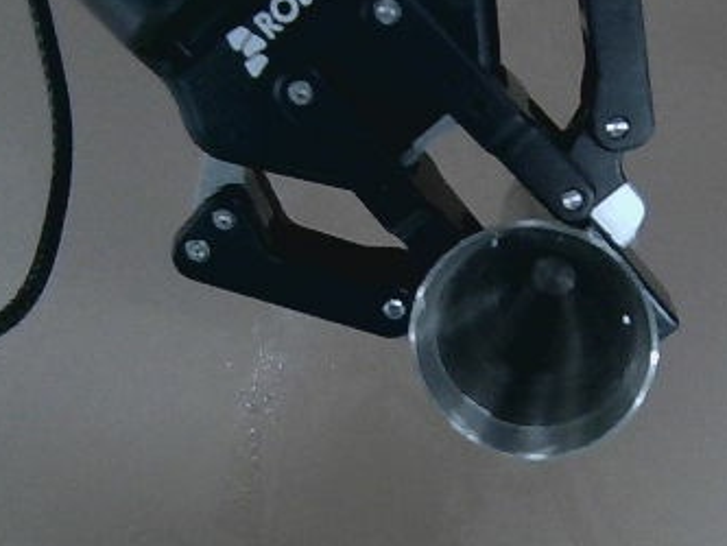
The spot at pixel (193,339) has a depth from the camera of 52.5 cm.
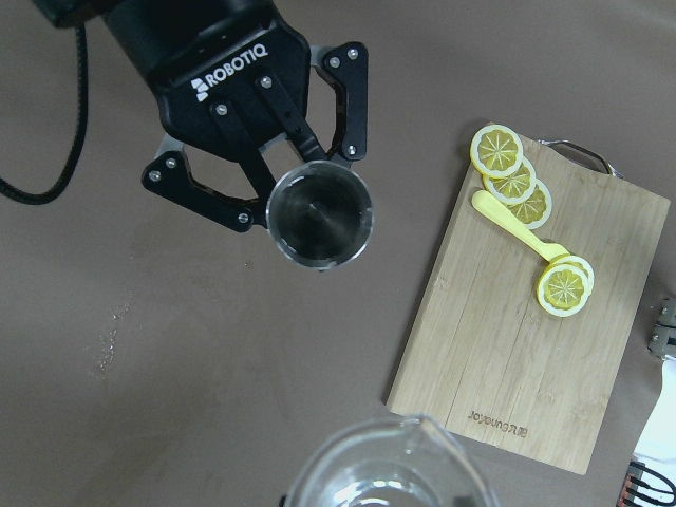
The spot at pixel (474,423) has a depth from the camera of 51.8 cm.
